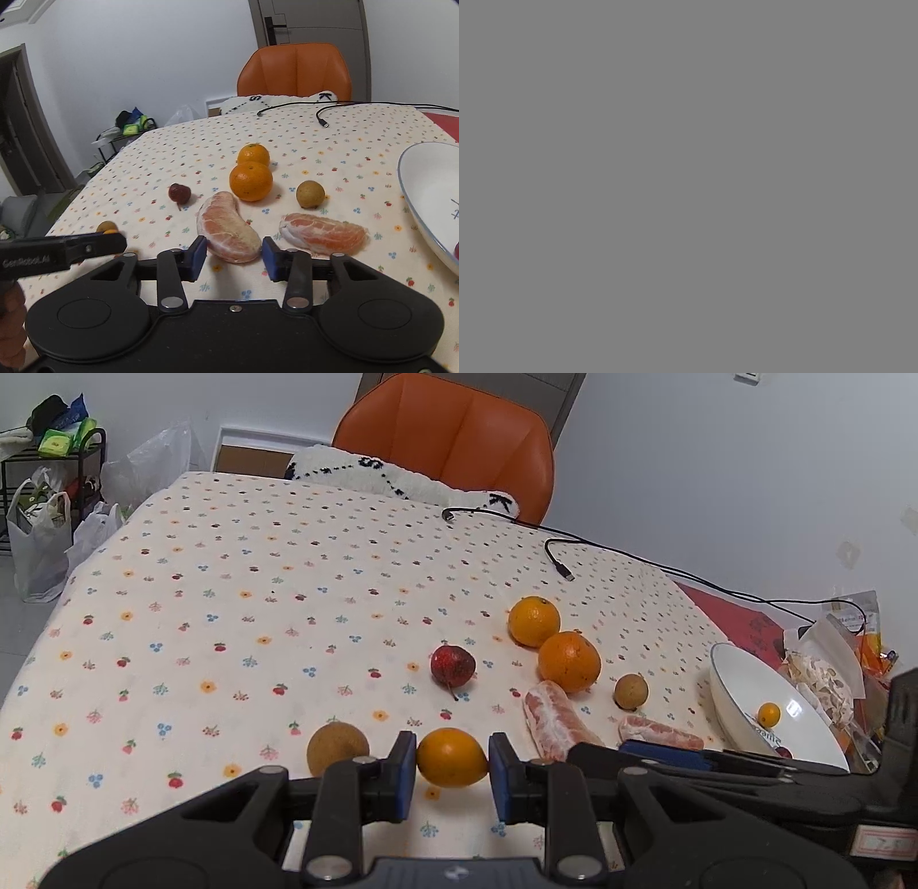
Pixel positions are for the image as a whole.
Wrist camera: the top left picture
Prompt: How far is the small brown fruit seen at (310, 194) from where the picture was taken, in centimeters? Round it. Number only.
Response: 19

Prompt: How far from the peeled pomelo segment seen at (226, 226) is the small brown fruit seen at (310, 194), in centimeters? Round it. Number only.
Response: 8

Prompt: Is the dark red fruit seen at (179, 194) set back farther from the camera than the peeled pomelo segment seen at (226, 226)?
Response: yep

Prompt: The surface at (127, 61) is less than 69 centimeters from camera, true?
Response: nope

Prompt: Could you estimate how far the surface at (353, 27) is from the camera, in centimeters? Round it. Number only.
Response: 109

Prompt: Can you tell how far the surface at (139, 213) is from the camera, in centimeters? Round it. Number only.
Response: 25

